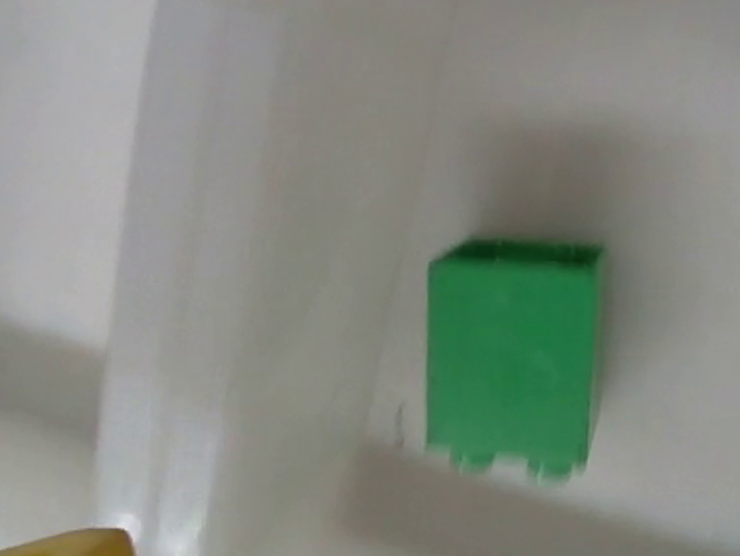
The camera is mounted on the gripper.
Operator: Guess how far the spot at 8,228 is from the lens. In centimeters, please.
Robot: About 21.5 cm
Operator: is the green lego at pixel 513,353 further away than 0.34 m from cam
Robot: Nope
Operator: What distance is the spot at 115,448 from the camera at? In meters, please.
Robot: About 0.121 m
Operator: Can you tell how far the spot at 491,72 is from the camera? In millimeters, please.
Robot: About 165 mm
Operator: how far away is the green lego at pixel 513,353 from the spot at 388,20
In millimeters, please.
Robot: About 62 mm
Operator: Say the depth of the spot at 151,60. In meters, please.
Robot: About 0.108 m
